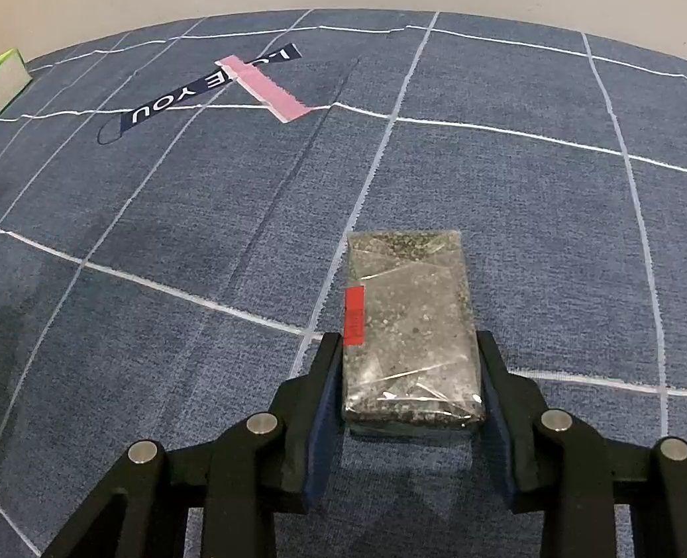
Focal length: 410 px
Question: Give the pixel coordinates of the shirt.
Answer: shirt not visible

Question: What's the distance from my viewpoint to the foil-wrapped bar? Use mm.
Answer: 106 millimeters

